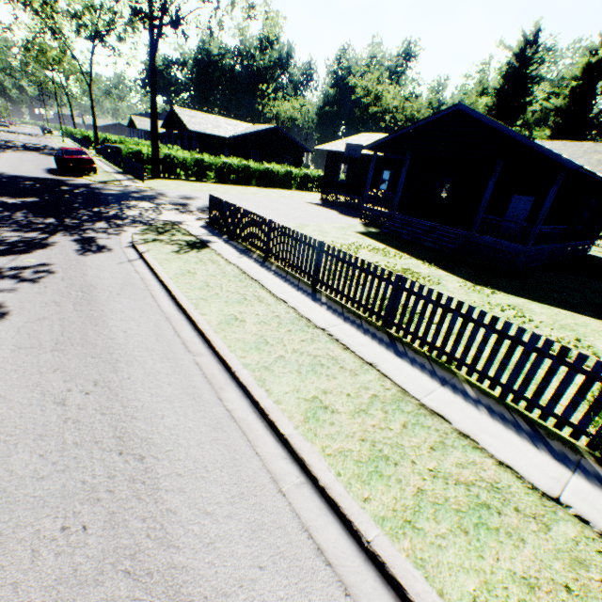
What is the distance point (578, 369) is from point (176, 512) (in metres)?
5.25

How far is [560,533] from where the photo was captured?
301 centimetres

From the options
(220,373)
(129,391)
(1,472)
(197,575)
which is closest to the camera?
(197,575)

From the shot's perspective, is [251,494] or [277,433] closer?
[251,494]

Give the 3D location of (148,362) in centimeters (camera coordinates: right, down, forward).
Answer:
(-233, 94, 458)

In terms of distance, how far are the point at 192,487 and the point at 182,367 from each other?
76.9 inches

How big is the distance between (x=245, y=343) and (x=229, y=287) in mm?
2448

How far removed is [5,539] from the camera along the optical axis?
2.42 meters

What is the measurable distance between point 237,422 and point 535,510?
3.42m

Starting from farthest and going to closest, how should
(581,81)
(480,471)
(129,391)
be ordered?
(581,81) > (129,391) > (480,471)

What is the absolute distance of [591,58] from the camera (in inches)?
1665

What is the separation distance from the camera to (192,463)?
3236 millimetres

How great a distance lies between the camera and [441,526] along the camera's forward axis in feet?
9.53

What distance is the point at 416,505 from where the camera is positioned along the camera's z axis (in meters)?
3.06

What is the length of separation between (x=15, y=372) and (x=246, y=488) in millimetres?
3524

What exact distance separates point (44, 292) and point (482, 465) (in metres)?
7.98

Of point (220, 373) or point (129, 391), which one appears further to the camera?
point (220, 373)

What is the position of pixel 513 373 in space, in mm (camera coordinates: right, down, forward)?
(3367, 1157, 4777)

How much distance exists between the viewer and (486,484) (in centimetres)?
339

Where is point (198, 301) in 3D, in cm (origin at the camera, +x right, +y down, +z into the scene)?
(-216, 1, 638)

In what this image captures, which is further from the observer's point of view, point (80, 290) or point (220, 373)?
point (80, 290)

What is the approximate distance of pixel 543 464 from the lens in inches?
149

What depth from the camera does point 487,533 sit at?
2.91 metres
